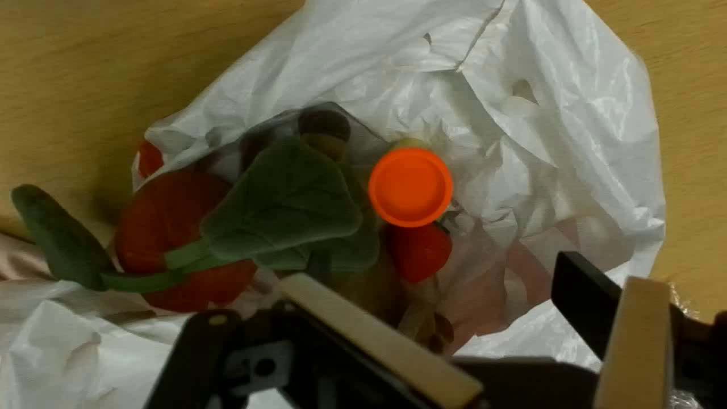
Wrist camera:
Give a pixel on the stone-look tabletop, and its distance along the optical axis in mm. No stone-look tabletop visible
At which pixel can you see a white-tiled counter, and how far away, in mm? No white-tiled counter in view
distance camera the orange lid Approx. 257 millimetres
How long would a straight line from the red strawberry at pixel (419, 255) to the spot at pixel (362, 82) be? Approx. 124 millimetres
